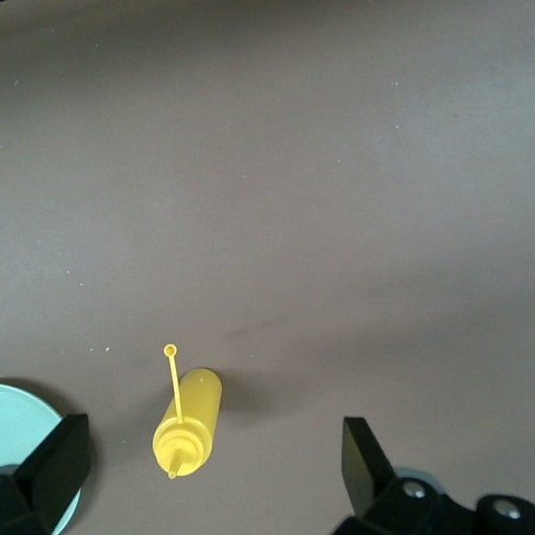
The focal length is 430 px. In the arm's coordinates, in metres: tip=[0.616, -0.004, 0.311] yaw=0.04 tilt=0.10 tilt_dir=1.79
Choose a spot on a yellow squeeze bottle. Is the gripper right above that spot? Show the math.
Yellow squeeze bottle: at (188, 424)
Where the gripper would land: (241, 318)
Error right in the image ≈ -0.040 m
Error up in the image ≈ -0.066 m
Image right, in the arm's axes = (cos(yaw), sin(yaw)) = (cos(0.04), sin(0.04)) = (0.999, 0.040)
Image up, in the arm's axes = (-sin(yaw), cos(yaw)) = (-0.040, 0.999)
Move = error right × image right + error up × image up = -0.040 × (0.999, 0.040) + (-0.066) × (-0.040, 0.999) = (-0.037, -0.068) m
New position = tip + move = (0.616, -0.004) + (-0.037, -0.068) = (0.579, -0.072) m
Distance to move = √((-0.037)² + (-0.068)²) = 0.077 m
Lined up (within 0.02 m)? 0.077 ≥ 0.02, so no
